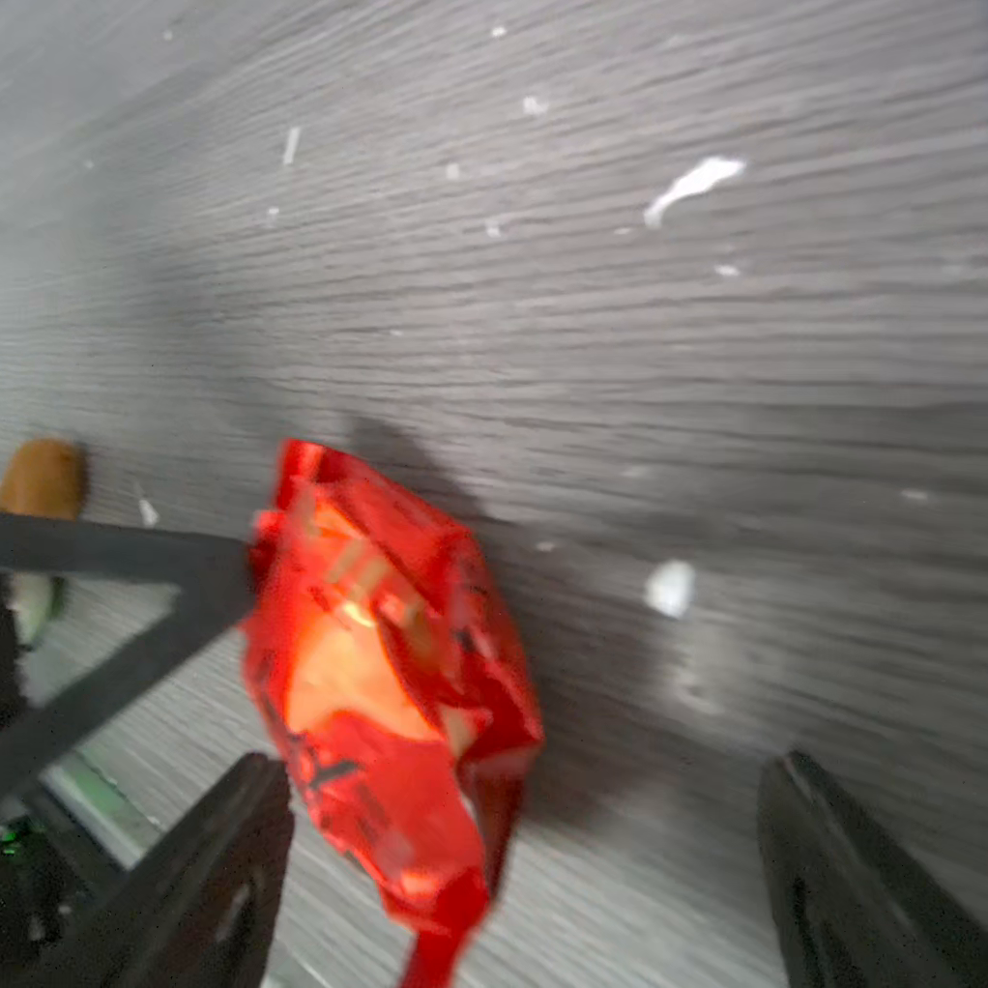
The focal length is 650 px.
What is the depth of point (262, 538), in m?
0.14
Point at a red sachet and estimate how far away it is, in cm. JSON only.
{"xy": [387, 659], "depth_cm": 10.2}
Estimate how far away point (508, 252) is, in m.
0.12
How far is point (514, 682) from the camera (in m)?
0.11
